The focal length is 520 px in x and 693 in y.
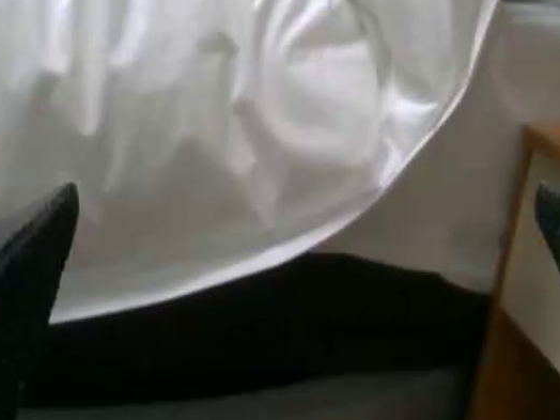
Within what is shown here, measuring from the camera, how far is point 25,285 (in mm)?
96

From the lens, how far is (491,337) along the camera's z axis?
607 mm

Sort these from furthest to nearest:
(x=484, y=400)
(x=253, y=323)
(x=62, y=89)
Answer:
(x=484, y=400) > (x=253, y=323) > (x=62, y=89)

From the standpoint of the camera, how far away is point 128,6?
33.4cm

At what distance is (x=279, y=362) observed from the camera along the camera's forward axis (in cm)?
54.6

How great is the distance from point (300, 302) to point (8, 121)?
11.79 inches

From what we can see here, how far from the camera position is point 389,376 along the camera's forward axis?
0.619 metres

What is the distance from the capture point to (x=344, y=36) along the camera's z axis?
381 mm

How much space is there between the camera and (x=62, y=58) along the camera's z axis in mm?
319

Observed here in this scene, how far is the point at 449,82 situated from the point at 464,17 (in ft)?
0.126

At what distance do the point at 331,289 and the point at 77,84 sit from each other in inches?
11.49

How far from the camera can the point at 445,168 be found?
1.691ft

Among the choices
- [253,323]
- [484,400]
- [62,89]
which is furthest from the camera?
[484,400]

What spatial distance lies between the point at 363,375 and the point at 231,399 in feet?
0.519

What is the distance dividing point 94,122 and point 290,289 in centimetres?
23.9

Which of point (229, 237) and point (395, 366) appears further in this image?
point (395, 366)

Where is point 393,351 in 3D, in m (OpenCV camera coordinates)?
(0.129, 0.120, 0.597)

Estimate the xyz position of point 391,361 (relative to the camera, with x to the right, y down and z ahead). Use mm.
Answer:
(128, 131, 604)

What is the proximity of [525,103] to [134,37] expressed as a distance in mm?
391

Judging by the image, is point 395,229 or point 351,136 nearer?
point 351,136

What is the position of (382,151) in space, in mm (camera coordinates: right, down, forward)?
(75, -32, 385)

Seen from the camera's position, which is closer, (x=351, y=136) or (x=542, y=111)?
(x=351, y=136)

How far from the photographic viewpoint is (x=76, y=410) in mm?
492
